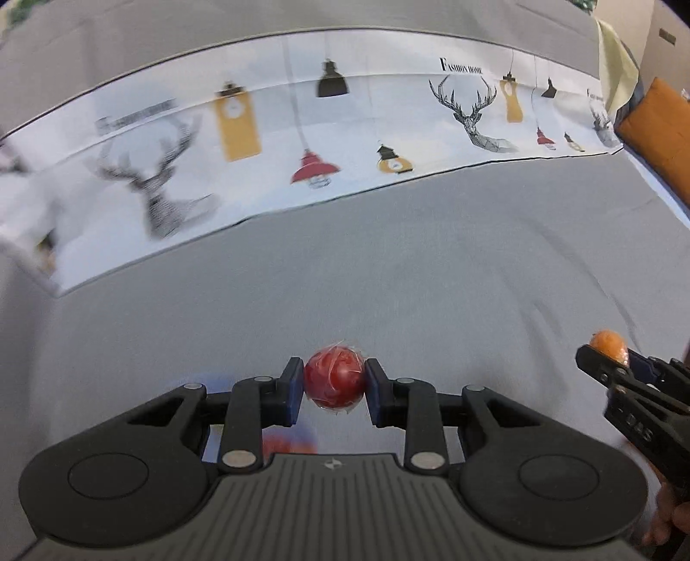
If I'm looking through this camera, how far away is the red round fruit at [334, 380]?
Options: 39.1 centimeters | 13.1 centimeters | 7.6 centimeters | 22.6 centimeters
13.1 centimeters
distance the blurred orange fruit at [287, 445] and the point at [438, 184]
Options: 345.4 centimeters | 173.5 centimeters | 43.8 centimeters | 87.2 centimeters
43.8 centimeters
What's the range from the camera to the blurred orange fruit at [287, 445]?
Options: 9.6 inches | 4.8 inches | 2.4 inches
9.6 inches
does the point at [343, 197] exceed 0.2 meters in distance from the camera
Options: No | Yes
Yes
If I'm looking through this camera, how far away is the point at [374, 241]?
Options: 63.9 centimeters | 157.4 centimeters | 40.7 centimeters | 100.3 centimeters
40.7 centimeters
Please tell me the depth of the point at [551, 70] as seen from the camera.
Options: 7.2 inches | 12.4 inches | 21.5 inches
21.5 inches
